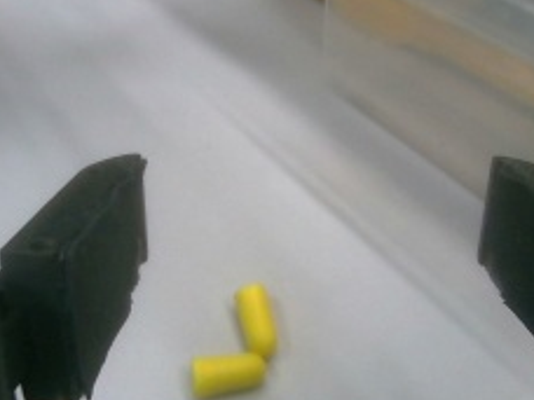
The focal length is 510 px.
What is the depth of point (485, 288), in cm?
19.9
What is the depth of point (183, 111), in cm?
27.5
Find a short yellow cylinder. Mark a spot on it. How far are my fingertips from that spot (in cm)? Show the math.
Where the fingertips would meet: at (306, 179), depth ≈ 11.2 cm
Short yellow cylinder: at (254, 312), depth ≈ 17.9 cm
Ahead = object depth − fingertip depth = 17.9 − 11.2 = 6.7 cm
Right of the fingertips ≈ -1.3 cm
Down from the fingertips ≈ 5.1 cm
Distance = √(ahead² + right² + down²) = √(6.7² + (-1.3)² + 5.1²) = 8.5 cm
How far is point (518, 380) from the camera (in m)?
0.174
